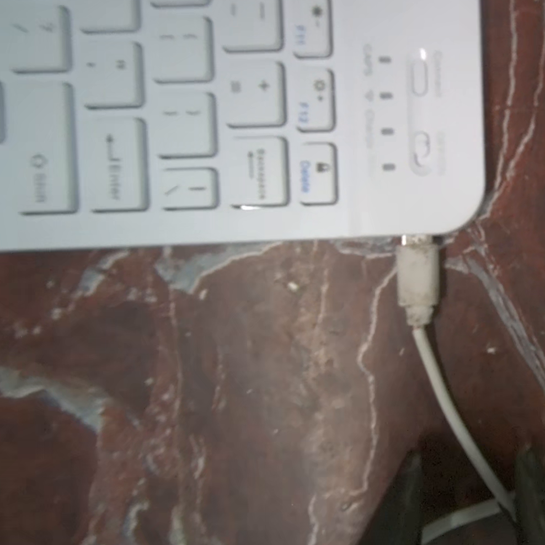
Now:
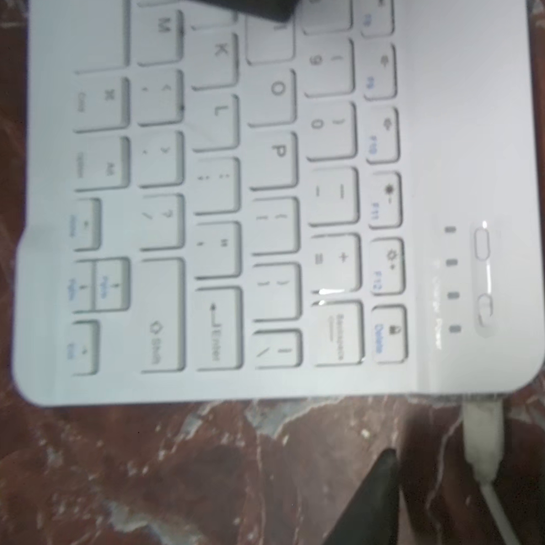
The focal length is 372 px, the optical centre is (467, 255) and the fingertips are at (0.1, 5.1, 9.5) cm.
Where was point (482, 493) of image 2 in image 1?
[414, 339]
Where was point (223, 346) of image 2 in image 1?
[124, 183]
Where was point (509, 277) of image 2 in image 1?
[448, 113]
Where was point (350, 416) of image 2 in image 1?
[275, 268]
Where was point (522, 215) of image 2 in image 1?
[462, 47]
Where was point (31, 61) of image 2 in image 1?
out of view
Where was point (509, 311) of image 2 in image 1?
[446, 149]
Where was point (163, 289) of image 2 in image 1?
[46, 118]
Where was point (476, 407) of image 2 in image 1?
[410, 250]
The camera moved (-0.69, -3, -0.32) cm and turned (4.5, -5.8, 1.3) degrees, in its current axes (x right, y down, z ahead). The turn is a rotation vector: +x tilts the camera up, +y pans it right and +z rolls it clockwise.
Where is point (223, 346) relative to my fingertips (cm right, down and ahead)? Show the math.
Same point in image 1: (124, 183)
Lens distortion: small, but non-square pixels can throw off triangulation
Depth: about 10.2 cm
Right of the camera: about -6.7 cm
Down from the camera: about 2.3 cm
From the fingertips = (right, down, depth) - fingertips = (-6.7, 2.3, 10.2) - (0.1, 5.1, 9.5) = (-6.8, -2.8, 0.7) cm
Between the fingers? no
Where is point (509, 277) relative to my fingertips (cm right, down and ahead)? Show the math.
Same point in image 1: (448, 113)
Lens distortion: small
With the camera's turn undone = (448, 113) rotated by (-4.5, 5.8, -1.3) degrees = (483, 146)
Shift in y = 146 - 277 = -131 px
Pixels from centre = 146 - 255 = -109 px
Depth = (focal length * move down - pixels from centre * move ahead) / shift = (372 * (-3) - (-109) * (-0.32)) / (-131) = (-1116 - 34.88) / (-131) = -1150.88 / (-131) = 8.8 cm
Right of the camera = (x - centre x) * depth / focal length = (509 - 467) * 8.8 / 372 = 1.0 cm
Down from the camera = (y - centre y) * depth / focal length = (277 - 255) * 8.8 / 372 = 0.5 cm
From the fingertips = (right, down, depth) - fingertips = (1.0, 0.5, 8.8) - (0.1, 5.1, 9.5) = (0.9, -4.6, -0.7) cm
Between the fingers? no
